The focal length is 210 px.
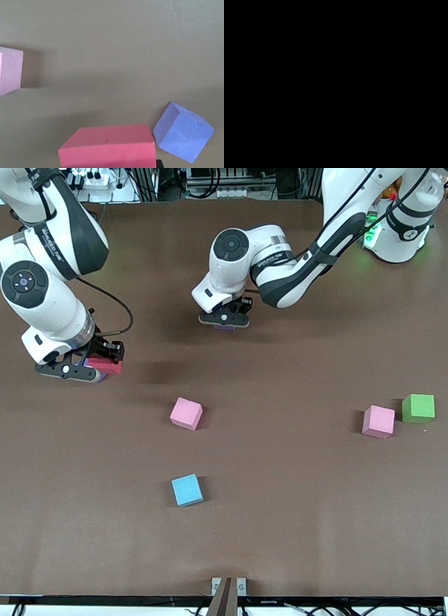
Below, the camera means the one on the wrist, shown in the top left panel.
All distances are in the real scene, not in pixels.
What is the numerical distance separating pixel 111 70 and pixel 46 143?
6.67 inches

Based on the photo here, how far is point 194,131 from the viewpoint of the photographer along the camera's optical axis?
288mm

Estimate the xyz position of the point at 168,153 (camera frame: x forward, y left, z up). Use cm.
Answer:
(35.6, -9.8, -12.0)

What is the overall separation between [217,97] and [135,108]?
0.441 ft

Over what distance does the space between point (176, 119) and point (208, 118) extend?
0.290 feet

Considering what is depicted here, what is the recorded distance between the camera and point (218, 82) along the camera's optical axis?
0.325m

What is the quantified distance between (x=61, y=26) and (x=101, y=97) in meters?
0.125

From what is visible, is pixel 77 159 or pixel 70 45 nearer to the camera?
pixel 77 159

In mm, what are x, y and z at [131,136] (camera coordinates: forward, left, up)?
(142, -14, -36)

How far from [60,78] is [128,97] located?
11.3 cm

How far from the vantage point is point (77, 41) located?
0.329 metres

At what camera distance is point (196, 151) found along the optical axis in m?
0.293

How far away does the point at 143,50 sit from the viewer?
12.79 inches

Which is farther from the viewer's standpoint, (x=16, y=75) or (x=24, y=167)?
(x=24, y=167)

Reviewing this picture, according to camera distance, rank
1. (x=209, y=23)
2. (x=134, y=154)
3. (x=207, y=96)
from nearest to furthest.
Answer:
(x=134, y=154) → (x=209, y=23) → (x=207, y=96)

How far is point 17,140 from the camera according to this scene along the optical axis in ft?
1.212

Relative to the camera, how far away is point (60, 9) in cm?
32.2

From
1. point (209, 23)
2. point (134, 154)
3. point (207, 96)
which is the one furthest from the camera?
point (207, 96)

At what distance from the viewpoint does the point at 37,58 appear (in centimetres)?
33.9

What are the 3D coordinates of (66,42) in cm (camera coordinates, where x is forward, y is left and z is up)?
(33.1, 6.9, 6.3)

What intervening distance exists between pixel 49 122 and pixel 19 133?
5.7cm

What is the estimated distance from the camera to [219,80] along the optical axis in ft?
1.065
